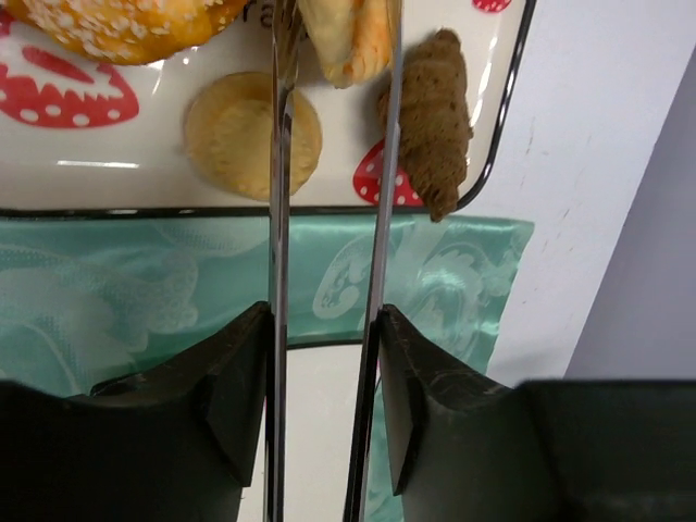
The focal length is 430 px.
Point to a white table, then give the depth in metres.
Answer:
(587, 132), 0.437 metres

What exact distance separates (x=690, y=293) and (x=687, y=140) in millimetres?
196

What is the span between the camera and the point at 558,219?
46.8 cm

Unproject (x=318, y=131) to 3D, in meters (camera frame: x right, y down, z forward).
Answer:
(-0.012, -0.072, 0.228)

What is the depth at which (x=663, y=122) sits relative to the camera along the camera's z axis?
53.0 centimetres

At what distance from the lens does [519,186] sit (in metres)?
0.404

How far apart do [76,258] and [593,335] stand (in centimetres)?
67.3

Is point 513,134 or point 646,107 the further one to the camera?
point 646,107

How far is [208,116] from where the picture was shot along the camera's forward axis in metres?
0.205

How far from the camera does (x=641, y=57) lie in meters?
0.443

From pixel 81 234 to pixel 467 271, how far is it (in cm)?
31.2

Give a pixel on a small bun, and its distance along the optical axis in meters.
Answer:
(250, 136), 0.210 meters

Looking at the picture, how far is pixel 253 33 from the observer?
0.708 feet

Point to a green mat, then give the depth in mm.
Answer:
(131, 283), 224 mm

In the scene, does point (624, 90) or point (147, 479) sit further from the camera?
point (624, 90)

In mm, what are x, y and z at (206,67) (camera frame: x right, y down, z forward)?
(-66, -97, 209)

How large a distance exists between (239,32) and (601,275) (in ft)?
1.902

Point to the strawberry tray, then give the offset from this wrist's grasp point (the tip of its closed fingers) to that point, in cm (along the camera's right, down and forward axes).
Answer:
[98,153], offset (-10.7, -6.9, 4.8)

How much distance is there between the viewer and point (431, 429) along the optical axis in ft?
0.216

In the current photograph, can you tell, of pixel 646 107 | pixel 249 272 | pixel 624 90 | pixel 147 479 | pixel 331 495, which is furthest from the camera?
pixel 646 107

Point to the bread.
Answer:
[343, 38]

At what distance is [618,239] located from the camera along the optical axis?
579mm
